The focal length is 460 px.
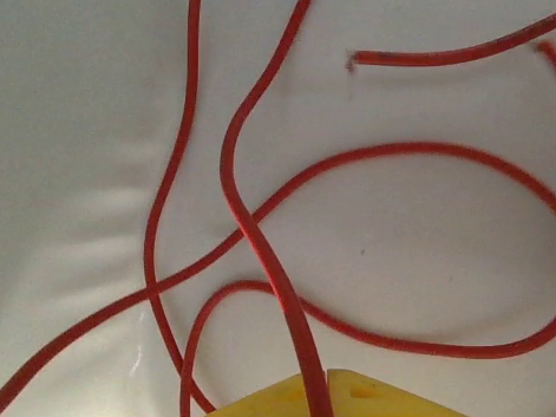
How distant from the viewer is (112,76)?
0.125 metres

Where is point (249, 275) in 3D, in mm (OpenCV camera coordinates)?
(-8, 21, 143)

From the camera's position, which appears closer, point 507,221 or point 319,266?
point 507,221

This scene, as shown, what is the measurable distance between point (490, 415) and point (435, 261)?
1.71 inches

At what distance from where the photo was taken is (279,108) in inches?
5.29

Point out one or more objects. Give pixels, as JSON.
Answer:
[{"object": "red cable", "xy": [412, 148]}]

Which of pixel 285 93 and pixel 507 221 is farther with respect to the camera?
pixel 285 93

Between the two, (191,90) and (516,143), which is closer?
(516,143)

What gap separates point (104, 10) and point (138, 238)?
2.60 inches

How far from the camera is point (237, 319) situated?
5.73 inches

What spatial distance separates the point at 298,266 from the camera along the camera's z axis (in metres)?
0.136

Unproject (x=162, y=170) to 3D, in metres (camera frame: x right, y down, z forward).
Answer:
(-0.036, -0.012, 0.148)

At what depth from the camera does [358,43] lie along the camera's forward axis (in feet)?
0.406

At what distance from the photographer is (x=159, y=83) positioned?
138mm

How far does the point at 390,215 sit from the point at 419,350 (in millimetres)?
38

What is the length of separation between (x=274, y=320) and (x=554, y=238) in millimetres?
81

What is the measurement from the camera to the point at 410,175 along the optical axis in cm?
12.1

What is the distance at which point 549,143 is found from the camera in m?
0.107
